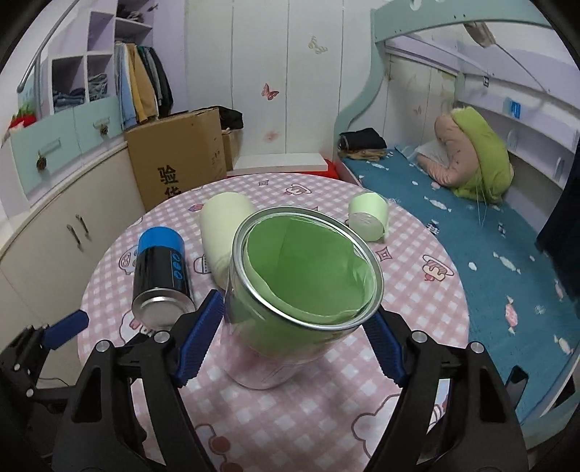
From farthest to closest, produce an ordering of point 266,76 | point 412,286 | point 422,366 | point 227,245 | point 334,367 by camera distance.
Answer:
point 266,76, point 412,286, point 227,245, point 334,367, point 422,366

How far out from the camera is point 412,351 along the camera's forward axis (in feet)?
0.219

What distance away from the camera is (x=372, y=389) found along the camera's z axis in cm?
14.9

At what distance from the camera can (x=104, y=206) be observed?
741 mm

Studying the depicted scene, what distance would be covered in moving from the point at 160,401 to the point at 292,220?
0.102m

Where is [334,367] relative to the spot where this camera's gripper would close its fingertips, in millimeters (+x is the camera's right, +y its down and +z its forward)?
(38, 83, 42)

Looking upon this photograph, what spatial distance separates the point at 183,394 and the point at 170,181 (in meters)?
1.080

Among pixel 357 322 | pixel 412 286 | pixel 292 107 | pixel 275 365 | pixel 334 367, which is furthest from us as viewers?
pixel 292 107

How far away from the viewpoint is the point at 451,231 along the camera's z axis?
31.29 inches

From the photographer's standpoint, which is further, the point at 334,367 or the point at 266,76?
the point at 266,76

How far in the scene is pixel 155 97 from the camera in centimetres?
99.6

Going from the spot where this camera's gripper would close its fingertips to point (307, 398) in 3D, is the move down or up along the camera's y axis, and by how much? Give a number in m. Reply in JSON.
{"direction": "down", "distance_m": 0.101}

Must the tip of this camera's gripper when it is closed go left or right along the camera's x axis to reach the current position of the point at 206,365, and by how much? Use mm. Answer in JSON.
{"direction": "left", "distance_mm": 79}

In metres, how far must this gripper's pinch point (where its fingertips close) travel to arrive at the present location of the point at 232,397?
0.116

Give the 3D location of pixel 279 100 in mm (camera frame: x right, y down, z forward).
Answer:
(-77, -974, 1423)

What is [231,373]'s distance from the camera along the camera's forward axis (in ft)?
0.480

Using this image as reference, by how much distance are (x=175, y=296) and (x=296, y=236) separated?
13.0 cm

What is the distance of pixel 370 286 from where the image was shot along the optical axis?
0.094 metres

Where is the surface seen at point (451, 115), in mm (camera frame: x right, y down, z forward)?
(1108, -814, 1067)

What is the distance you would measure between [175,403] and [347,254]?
0.099m

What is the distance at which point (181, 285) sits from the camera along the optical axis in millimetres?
184

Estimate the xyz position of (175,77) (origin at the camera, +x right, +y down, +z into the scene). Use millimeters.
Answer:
(-822, -1123, 1153)

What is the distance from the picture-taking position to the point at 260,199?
417 millimetres

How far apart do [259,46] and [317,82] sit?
0.503 meters

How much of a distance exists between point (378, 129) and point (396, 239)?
1605mm

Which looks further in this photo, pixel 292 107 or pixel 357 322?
pixel 292 107

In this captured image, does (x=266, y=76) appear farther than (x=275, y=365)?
Yes
